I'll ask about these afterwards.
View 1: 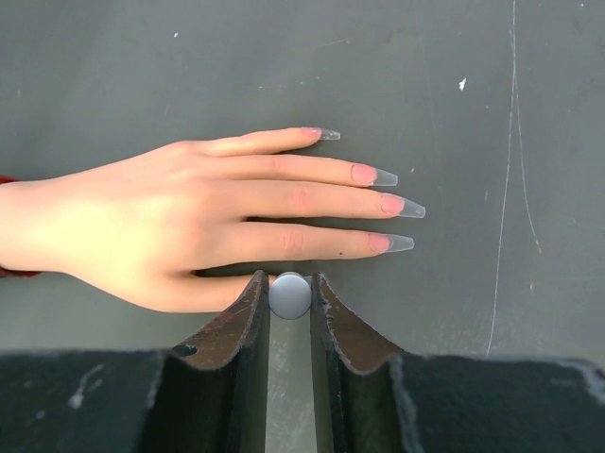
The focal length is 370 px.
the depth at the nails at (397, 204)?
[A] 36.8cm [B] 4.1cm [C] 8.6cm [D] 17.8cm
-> [D] 17.8cm
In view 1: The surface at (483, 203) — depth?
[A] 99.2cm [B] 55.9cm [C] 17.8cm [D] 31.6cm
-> [C] 17.8cm
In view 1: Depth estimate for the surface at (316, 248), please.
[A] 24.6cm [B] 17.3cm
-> [B] 17.3cm
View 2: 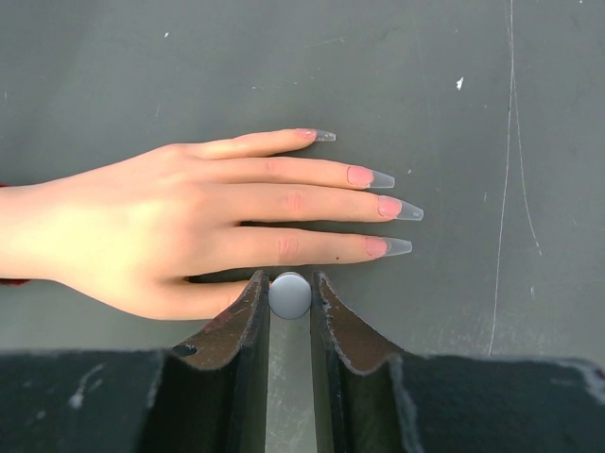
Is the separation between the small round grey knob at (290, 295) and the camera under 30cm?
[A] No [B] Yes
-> [B] Yes
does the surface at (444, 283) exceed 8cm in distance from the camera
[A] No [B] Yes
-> [B] Yes
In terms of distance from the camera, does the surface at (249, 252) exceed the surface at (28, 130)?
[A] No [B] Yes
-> [A] No
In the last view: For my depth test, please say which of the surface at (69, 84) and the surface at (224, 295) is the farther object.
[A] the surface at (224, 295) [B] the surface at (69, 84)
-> [B] the surface at (69, 84)
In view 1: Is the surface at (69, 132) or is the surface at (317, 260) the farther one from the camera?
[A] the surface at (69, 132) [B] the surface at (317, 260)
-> [A] the surface at (69, 132)
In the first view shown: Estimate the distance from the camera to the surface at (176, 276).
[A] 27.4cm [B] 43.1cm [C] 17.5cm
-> [C] 17.5cm
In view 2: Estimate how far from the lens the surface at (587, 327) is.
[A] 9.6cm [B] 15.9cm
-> [B] 15.9cm
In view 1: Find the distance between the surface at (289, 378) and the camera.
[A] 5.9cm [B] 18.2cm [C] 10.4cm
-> [B] 18.2cm
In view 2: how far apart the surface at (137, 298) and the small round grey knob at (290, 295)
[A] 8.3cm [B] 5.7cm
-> [A] 8.3cm
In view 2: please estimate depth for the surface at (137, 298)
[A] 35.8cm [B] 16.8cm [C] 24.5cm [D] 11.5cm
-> [B] 16.8cm
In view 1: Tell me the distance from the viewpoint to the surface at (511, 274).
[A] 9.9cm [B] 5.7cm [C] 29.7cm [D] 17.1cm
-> [D] 17.1cm
